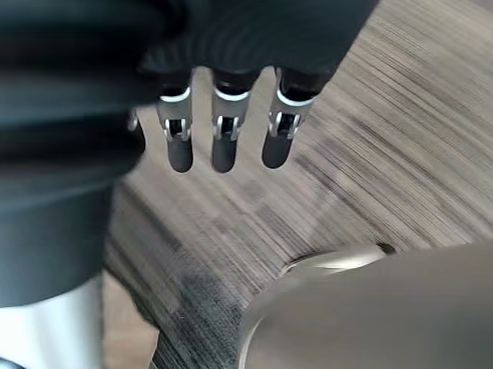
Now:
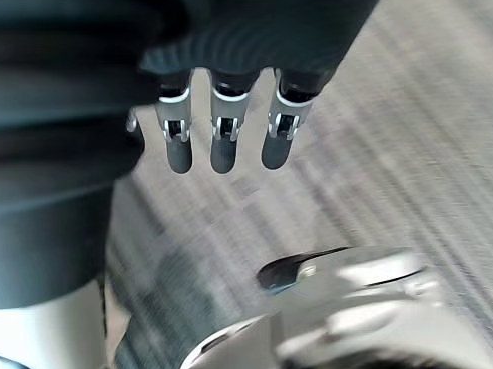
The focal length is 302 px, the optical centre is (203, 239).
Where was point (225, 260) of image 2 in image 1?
[247, 265]
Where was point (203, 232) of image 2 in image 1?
[220, 241]
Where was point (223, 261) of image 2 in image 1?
[245, 267]
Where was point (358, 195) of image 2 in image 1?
[373, 179]
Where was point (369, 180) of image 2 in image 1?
[381, 162]
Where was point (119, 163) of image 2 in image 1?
on the gripper
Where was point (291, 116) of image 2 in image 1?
on the gripper
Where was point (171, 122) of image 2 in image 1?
on the gripper
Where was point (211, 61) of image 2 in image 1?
on the gripper
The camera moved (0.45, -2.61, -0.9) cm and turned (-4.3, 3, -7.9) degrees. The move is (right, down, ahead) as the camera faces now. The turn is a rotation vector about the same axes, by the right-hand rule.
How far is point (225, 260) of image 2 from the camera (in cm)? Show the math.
Same point in image 1: (247, 265)
Lens distortion: small
Without the rotation = (247, 265) rotated by (4.3, -3, 7.9) degrees = (228, 247)
Parallax in y = 247 - 260 = -13 px
Pixels from centre = 247 - 239 = 8 px
Depth = (focal length * move down - pixels from centre * move ahead) / parallax = (302 * (-2.61) - 8 * (-0.9)) / (-13) = (-788.22 - (-7.2)) / (-13) = -781.02 / (-13) = 60.1 cm
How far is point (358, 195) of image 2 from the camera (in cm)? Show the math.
Same point in image 1: (373, 179)
Lens distortion: small
Without the rotation = (373, 179) rotated by (4.3, -3, 7.9) degrees = (363, 180)
Parallax in y = 180 - 195 = -15 px
Pixels from centre = 180 - 239 = -59 px
Depth = (focal length * move down - pixels from centre * move ahead) / parallax = (302 * (-2.61) - (-59) * (-0.9)) / (-15) = (-788.22 - 53.1) / (-15) = -841.32 / (-15) = 56.1 cm
